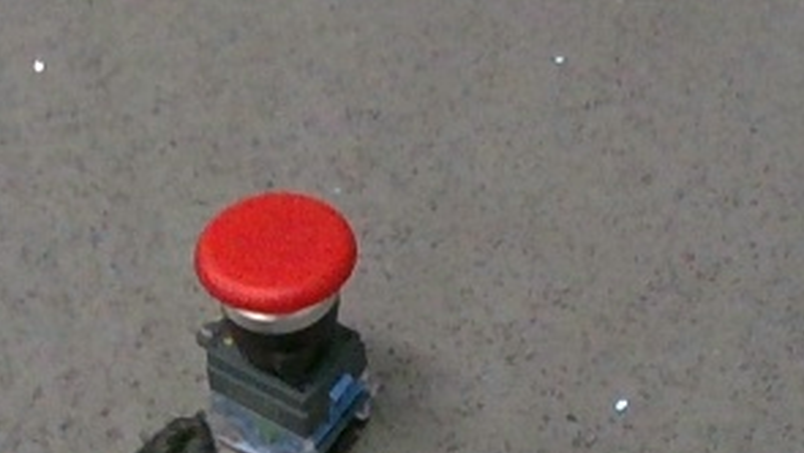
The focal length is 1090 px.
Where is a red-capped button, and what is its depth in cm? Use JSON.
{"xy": [276, 255], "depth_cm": 25.5}
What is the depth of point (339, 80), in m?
0.443
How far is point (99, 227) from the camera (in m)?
0.368
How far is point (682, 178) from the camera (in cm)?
40.8
